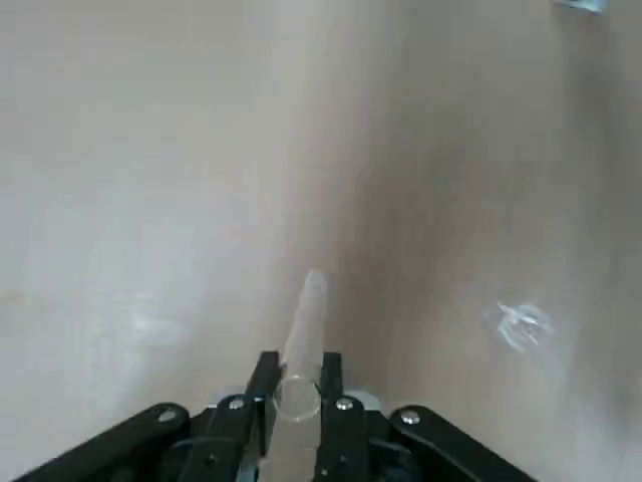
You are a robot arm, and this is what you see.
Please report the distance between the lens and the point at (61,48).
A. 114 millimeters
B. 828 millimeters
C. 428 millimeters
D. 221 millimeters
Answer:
C. 428 millimeters
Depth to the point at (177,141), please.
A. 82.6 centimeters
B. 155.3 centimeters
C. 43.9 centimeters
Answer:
C. 43.9 centimeters
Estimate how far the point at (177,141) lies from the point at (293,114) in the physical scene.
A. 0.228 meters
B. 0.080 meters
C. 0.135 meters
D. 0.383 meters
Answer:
C. 0.135 meters
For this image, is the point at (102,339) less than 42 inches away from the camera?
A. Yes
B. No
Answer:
A. Yes
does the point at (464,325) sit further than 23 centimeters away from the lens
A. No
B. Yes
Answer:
B. Yes
